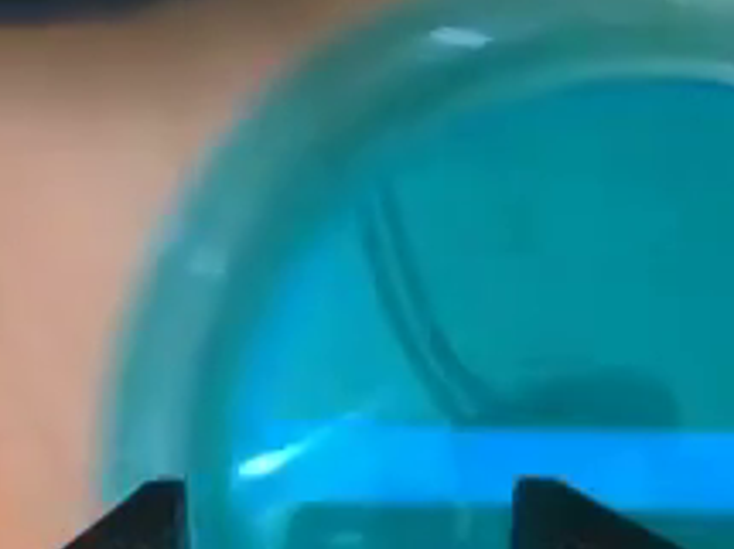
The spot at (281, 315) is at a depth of 6.9 inches.
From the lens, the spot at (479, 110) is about 6.9 inches away.
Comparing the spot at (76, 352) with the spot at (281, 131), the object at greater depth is the spot at (76, 352).
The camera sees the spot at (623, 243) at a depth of 6.8 inches.
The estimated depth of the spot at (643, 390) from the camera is 6.7 inches.
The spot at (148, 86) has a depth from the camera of 7.5 inches.
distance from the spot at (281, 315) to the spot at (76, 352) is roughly 7.2 inches
